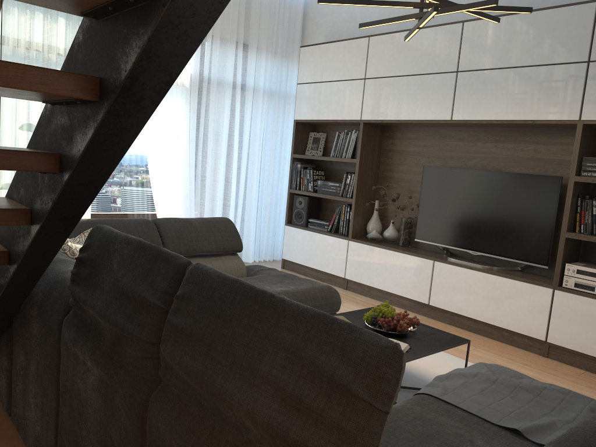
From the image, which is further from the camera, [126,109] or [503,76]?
[503,76]

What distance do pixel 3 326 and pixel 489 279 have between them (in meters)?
3.31

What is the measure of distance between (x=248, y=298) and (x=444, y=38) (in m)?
3.89

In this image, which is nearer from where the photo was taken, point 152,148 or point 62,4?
point 62,4

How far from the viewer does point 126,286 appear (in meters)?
1.39

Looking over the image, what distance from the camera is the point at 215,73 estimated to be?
17.6 ft

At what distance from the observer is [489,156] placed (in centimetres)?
437

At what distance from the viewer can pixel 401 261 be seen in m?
4.66

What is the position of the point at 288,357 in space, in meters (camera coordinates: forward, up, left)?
(0.92, -0.24, 0.02)

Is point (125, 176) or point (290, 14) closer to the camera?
point (125, 176)

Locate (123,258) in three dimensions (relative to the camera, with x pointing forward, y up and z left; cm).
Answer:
(147, -10, 50)

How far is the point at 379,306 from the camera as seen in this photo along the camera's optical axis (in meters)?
2.98

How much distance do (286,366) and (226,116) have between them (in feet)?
16.1

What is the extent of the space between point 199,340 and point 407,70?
4.01m

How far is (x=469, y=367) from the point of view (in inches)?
88.8

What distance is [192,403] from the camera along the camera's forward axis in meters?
1.13

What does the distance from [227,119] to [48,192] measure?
4.31 meters

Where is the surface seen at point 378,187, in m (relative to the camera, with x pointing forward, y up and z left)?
(5.28, 0.37, -0.82)

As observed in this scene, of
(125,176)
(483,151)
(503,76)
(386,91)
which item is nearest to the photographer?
(503,76)

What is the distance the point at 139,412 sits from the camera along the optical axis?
4.12 ft

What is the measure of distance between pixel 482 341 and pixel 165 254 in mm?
3277

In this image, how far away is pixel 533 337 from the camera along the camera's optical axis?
379 cm

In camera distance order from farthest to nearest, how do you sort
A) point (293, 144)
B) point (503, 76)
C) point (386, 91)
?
point (293, 144) → point (386, 91) → point (503, 76)
